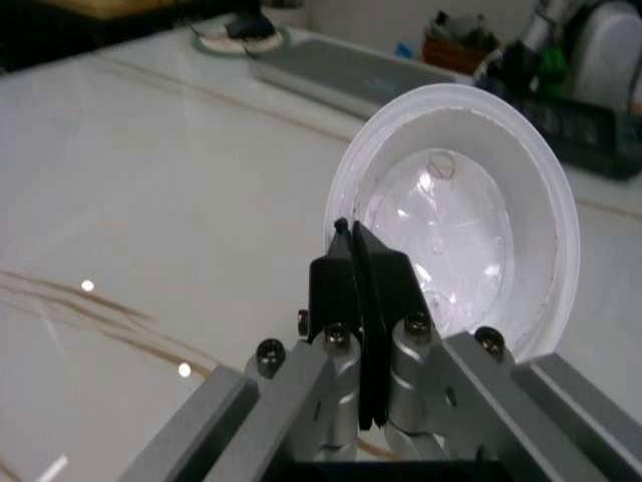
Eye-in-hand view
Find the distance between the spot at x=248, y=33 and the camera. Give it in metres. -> 0.63
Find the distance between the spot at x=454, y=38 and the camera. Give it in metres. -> 1.91
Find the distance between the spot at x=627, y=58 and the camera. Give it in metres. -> 0.71
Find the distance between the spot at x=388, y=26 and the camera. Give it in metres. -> 2.31
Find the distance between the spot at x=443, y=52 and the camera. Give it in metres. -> 1.93
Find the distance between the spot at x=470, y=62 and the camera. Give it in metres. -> 1.84
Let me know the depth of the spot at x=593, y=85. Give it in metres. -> 0.73
